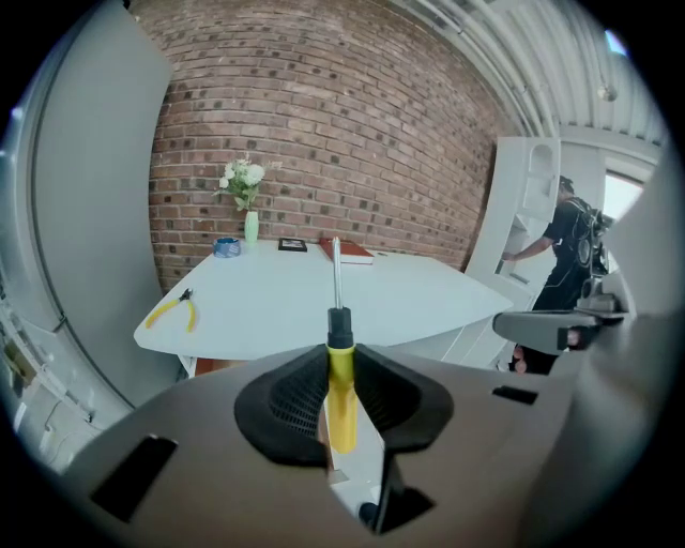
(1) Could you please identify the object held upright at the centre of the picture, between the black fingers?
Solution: It is a screwdriver with a yellow and black handle.
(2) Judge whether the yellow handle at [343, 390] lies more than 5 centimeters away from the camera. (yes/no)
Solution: yes
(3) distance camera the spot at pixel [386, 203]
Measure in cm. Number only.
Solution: 80.6
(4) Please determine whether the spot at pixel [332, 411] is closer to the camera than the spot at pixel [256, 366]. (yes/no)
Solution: no
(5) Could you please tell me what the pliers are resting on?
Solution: The white table
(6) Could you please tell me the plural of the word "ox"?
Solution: Oxen
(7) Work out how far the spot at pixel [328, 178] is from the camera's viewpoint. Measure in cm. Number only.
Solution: 66.0
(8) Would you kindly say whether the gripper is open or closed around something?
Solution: Closed, around an object
